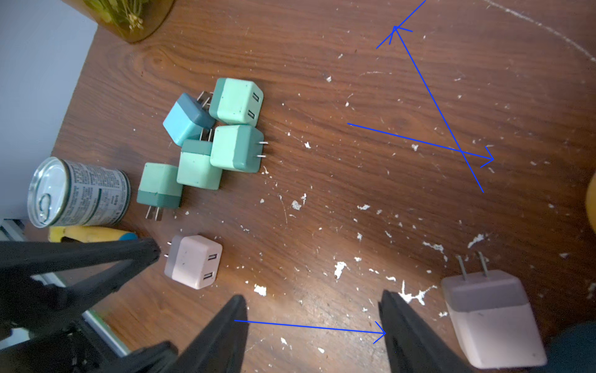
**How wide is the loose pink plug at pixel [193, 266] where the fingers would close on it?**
My estimate is 5 centimetres.

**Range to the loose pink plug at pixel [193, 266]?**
Roughly 21 centimetres.

